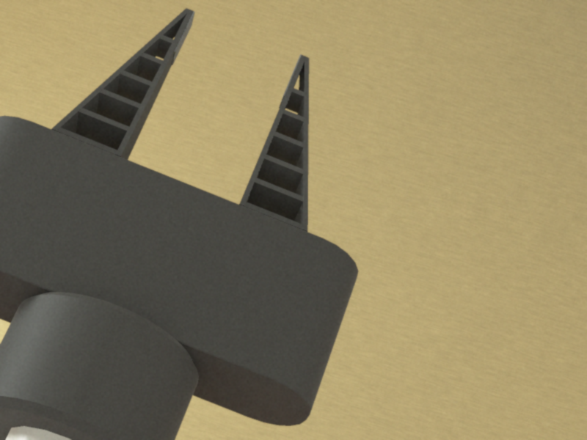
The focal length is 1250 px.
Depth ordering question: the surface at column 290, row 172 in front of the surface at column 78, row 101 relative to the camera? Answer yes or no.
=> Yes
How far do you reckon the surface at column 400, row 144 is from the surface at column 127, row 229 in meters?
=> Approx. 1.265 meters
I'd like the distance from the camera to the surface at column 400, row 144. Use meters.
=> Approx. 1.714 meters
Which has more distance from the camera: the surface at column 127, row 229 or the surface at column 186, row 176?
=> The surface at column 186, row 176
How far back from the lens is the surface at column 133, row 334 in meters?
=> Approx. 0.440 meters
